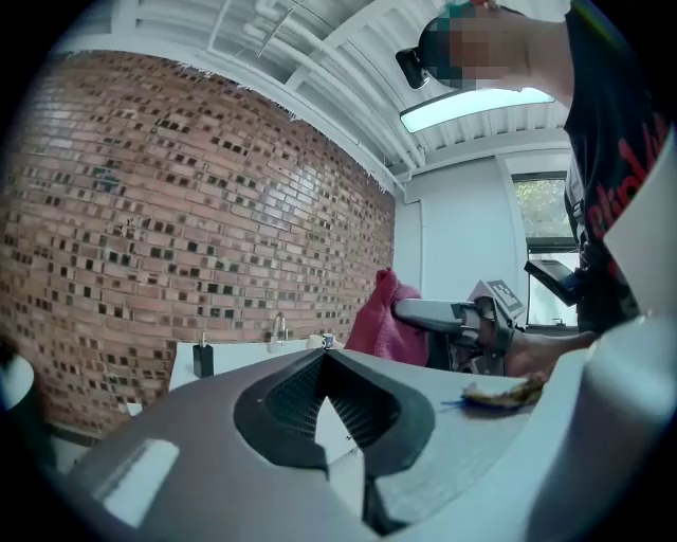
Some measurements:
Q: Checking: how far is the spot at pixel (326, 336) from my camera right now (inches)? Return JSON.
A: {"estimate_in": 43.1}
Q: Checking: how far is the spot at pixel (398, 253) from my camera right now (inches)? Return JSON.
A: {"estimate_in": 76.4}
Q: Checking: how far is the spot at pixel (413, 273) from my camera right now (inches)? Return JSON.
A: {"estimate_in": 69.1}
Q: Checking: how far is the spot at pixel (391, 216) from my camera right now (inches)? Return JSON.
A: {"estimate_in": 78.4}
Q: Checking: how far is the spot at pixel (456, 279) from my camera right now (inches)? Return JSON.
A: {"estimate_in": 54.9}
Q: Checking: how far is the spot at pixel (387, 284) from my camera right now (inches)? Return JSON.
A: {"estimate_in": 7.3}
